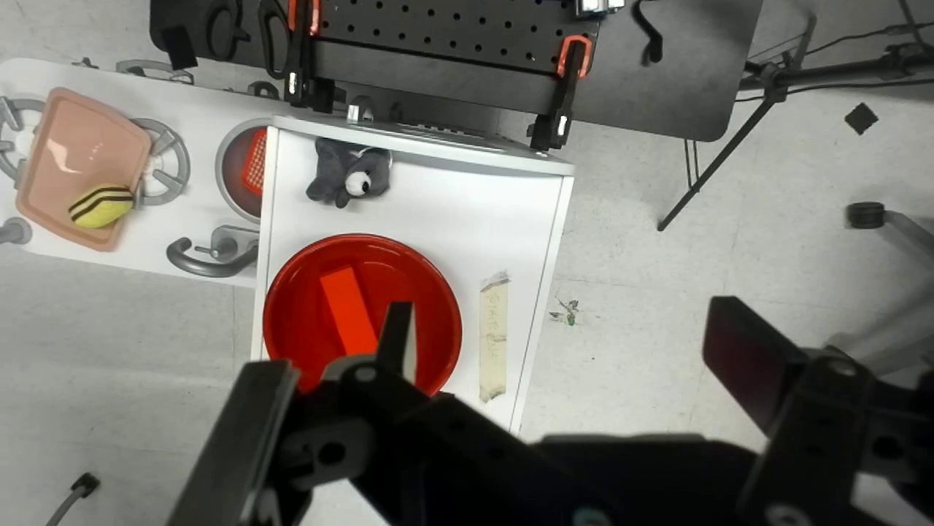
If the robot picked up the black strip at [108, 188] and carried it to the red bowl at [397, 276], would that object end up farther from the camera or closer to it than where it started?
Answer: Closer
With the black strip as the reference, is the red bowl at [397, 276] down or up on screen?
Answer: Down
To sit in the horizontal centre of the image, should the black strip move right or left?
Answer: Right
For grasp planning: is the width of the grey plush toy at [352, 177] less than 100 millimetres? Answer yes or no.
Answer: Yes
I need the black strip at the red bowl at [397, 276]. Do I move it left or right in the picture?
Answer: Right
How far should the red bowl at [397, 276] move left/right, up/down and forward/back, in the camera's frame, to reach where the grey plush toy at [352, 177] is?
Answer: Left 27 millimetres, up 76 millimetres, back 55 millimetres
